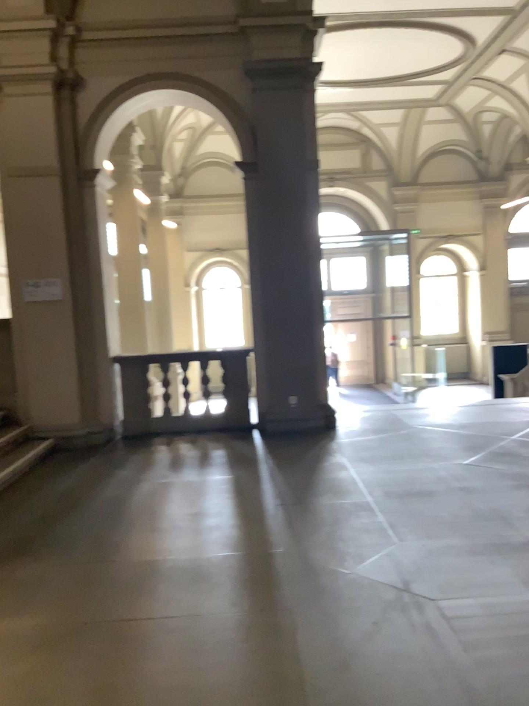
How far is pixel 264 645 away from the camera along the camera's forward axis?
2.69 m

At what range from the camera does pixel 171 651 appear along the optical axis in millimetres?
2676

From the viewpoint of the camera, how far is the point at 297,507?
4410mm

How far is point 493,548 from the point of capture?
3527 millimetres

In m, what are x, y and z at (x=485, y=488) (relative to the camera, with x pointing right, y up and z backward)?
(1.70, -1.10, -4.54)

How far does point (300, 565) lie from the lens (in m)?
3.46

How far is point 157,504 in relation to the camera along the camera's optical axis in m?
4.63

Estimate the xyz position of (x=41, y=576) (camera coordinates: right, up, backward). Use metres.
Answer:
(-1.31, -1.36, -3.49)

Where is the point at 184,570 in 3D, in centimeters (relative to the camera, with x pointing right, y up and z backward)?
(-46, -132, -347)

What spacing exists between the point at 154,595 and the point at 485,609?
1.70m

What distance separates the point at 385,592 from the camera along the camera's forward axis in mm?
3080

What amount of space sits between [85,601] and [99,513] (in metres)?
1.37

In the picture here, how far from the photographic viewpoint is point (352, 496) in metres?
4.57

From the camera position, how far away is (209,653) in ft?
8.67
